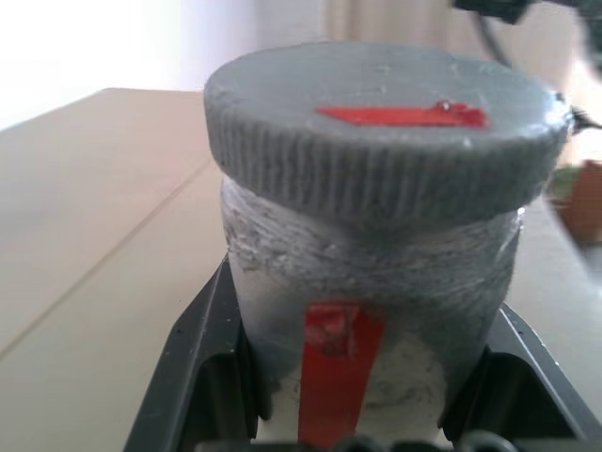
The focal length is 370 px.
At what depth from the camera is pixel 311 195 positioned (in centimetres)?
5.3

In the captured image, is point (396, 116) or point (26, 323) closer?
point (396, 116)

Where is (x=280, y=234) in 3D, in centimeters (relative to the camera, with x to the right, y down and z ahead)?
(-0.3, 0.1, 5.6)

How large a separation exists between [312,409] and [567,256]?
0.321m

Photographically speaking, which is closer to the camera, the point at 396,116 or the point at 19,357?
the point at 396,116

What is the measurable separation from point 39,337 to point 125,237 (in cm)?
11.3

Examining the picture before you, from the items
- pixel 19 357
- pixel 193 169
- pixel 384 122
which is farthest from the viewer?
pixel 193 169

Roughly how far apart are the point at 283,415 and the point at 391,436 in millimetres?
19

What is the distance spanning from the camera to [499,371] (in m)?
0.061

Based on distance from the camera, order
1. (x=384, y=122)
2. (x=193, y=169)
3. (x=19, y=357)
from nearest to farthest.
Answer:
(x=384, y=122) → (x=19, y=357) → (x=193, y=169)

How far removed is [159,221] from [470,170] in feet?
1.138

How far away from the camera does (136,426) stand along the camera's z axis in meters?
0.054

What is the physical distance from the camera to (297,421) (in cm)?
6.4

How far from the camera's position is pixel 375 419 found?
0.061 metres

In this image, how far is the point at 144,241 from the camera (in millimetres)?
331

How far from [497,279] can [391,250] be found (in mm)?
18

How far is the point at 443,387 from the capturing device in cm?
6.1

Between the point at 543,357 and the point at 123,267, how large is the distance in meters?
0.304

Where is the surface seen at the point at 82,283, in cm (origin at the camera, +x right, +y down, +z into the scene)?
(-17.1, 4.4, 28.6)

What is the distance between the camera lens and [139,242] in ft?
1.083

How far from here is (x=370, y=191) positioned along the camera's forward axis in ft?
0.165

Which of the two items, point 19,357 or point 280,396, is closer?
point 280,396

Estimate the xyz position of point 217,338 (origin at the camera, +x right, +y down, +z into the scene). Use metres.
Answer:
(-0.014, 0.018, 0.061)
